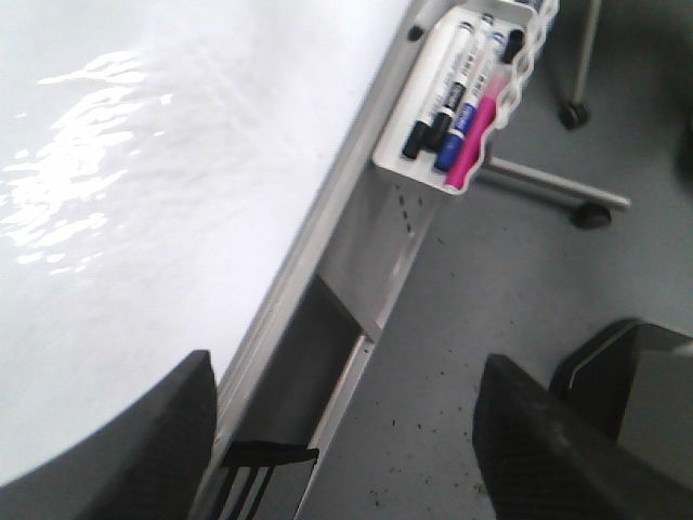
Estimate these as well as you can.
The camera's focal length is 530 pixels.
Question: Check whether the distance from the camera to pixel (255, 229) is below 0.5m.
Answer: Yes.

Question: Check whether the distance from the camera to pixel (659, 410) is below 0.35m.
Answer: No.

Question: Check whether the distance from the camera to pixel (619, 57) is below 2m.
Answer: Yes.

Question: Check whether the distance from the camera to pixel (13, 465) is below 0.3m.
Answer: Yes.

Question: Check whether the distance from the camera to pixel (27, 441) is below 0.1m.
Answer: No.

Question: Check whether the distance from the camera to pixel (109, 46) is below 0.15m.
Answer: No.

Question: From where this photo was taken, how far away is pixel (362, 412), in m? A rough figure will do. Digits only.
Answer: 1.06

